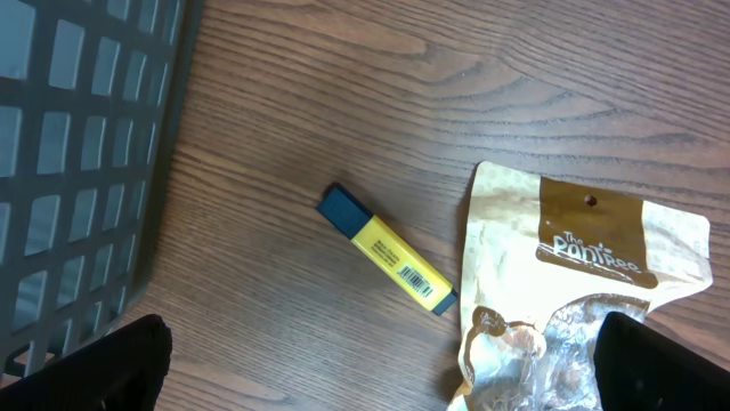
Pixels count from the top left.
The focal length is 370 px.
Is the snack bag at x=582, y=284 less or more of a hazard to an arm working on the right side of the view than to one on the left?
Answer:
more
Which side edge of the image, right or left, would the snack bag at x=582, y=284 reach if pushed sideways along the longest route out?
Answer:
left
